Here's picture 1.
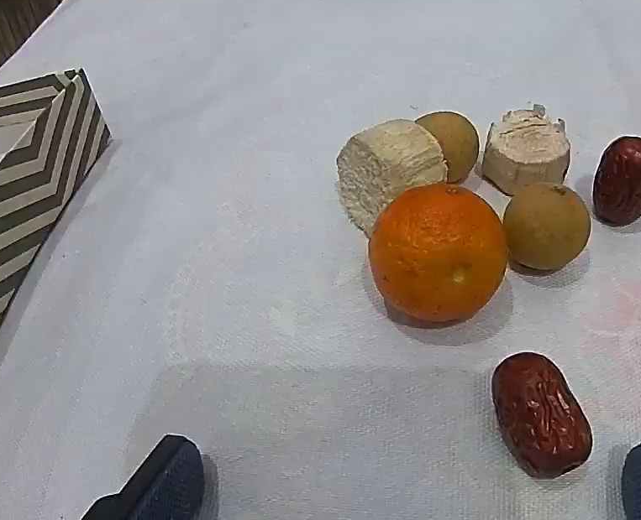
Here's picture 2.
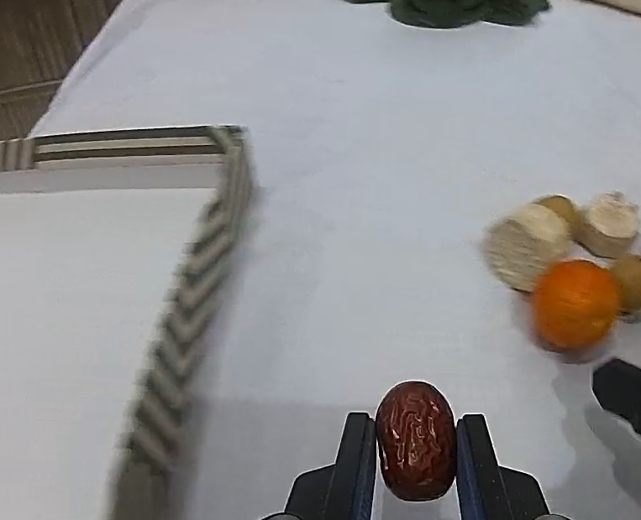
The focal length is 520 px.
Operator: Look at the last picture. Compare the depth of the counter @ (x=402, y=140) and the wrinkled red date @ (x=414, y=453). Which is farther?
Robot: counter
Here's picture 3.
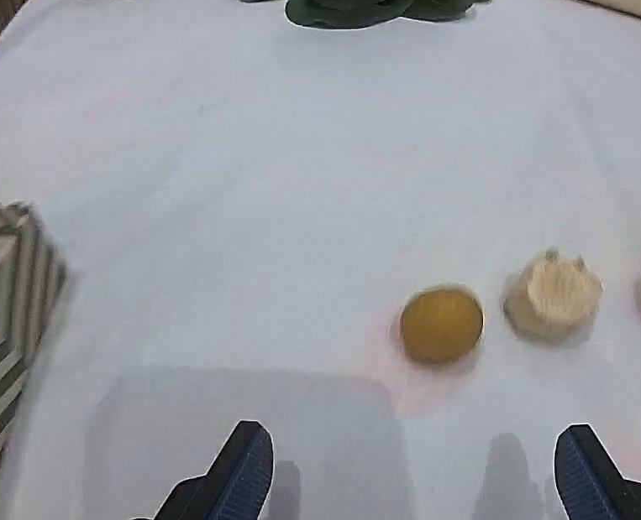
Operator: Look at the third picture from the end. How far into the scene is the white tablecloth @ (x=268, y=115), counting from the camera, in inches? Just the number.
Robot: 8.0
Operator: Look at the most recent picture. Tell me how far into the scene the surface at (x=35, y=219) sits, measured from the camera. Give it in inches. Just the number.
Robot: 6.3
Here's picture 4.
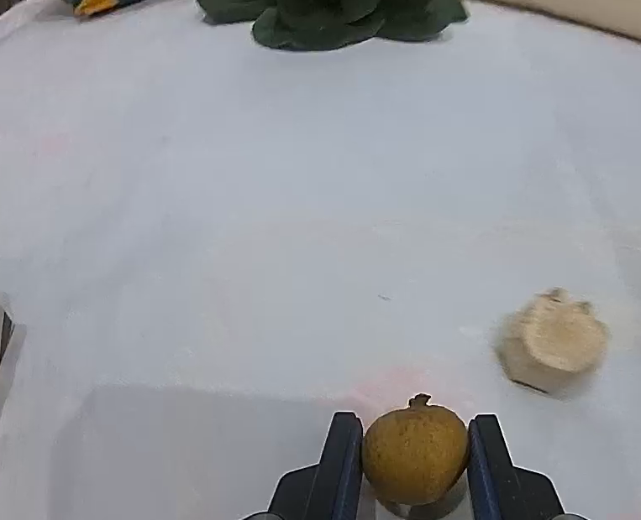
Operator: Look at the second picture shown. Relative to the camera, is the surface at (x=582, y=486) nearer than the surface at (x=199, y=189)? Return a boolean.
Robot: True
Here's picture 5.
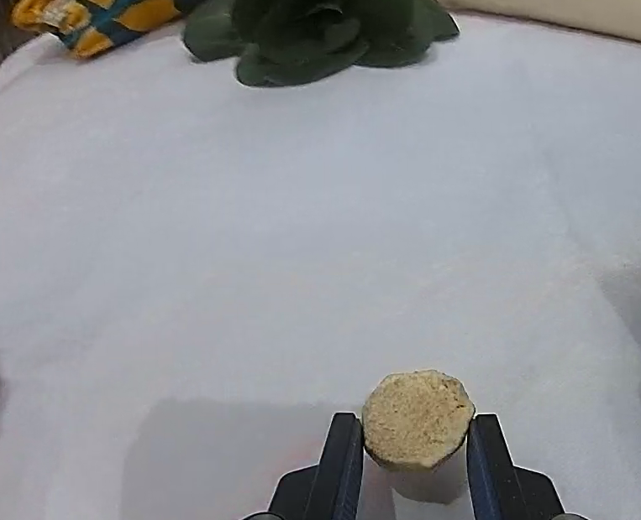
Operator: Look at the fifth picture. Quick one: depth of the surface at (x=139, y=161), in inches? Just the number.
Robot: 10.0
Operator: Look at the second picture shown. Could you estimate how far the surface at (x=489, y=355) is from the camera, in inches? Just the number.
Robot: 7.2
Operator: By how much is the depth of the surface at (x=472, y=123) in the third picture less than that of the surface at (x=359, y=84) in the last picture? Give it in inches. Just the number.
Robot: 1.9
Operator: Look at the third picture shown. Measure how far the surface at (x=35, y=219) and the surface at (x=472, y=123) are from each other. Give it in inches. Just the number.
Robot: 7.6
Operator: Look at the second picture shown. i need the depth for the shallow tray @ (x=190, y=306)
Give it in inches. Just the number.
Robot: 7.1
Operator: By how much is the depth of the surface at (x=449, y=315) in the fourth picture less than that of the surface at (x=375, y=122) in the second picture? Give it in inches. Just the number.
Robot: 4.9
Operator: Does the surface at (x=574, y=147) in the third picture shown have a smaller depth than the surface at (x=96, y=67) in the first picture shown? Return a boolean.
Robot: True
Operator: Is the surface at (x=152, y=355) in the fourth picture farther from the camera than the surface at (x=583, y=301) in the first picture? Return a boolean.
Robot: True
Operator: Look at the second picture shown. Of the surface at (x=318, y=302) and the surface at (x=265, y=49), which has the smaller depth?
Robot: surface at (x=318, y=302)
